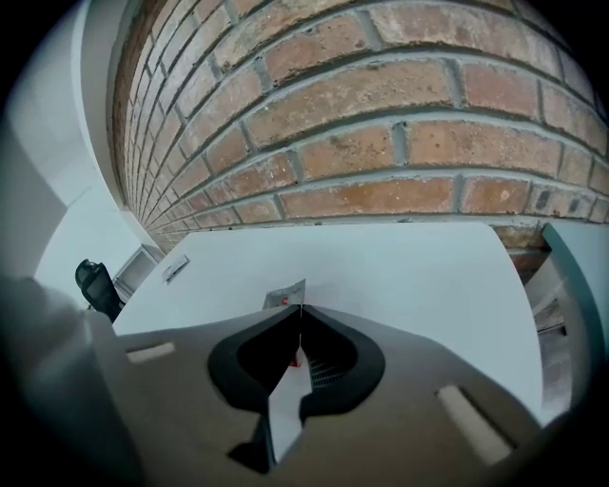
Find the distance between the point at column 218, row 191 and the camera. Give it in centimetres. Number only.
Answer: 26.5
